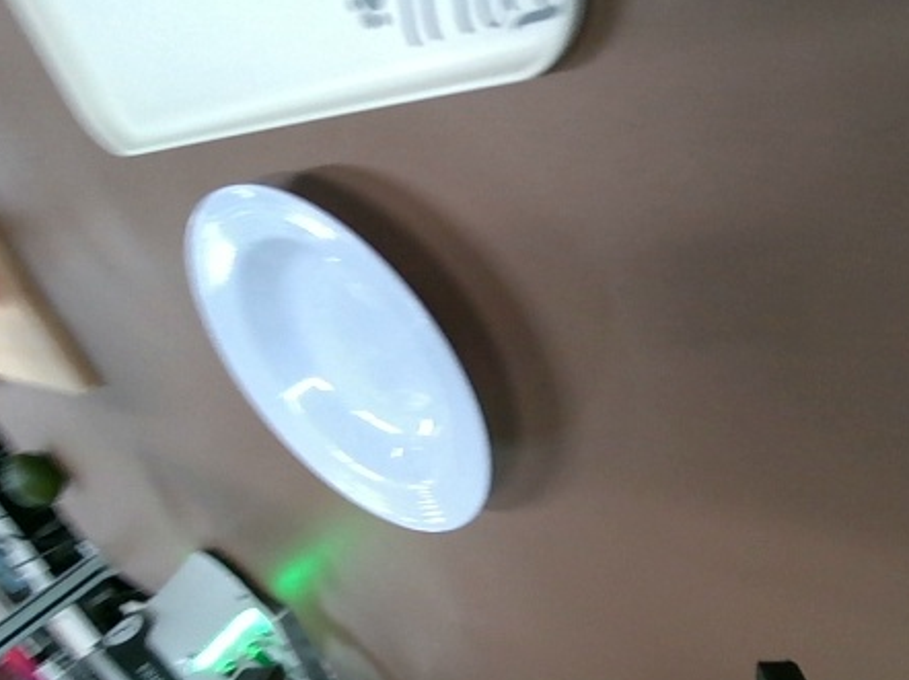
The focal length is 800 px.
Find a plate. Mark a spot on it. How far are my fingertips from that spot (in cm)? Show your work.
Where the fingertips would meet: at (524, 675), depth ≈ 16.4 cm
Plate: at (321, 335), depth ≈ 46.6 cm
Forward = object depth − fingertip depth = 46.6 − 16.4 = 30.2 cm
Right of the fingertips ≈ -13.8 cm
Down from the fingertips ≈ -8.9 cm
Straight-line distance = √(forward² + right² + down²) = √(30.2² + (-13.8)² + (-8.9)²) = 34.4 cm
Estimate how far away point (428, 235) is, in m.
0.37
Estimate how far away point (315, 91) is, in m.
0.36
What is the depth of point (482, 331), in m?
0.39
